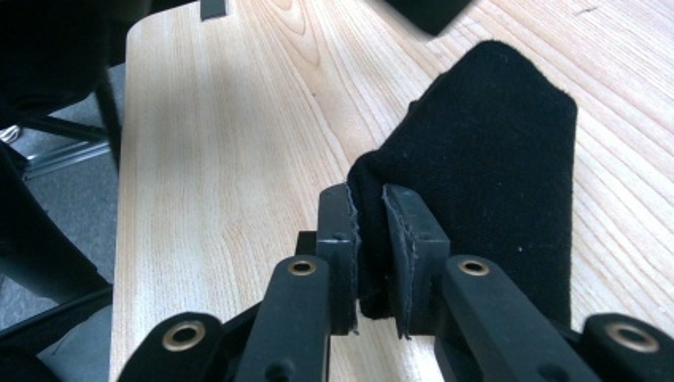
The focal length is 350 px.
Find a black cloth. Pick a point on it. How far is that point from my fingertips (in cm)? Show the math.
Where the fingertips would meet: pixel (363, 210), depth ≈ 11.2 cm
Black cloth: pixel (476, 150), depth ≈ 9.3 cm
Ahead = object depth - fingertip depth = 9.3 - 11.2 = -1.9 cm
Right of the fingertips ≈ 2.9 cm
Down from the fingertips ≈ -1.7 cm
Total distance = sqrt(ahead^2 + right^2 + down^2) = sqrt((-1.9)^2 + 2.9^2 + (-1.7)^2) = 3.9 cm
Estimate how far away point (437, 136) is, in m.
0.093
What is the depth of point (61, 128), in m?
1.012
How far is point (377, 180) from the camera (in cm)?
9.9
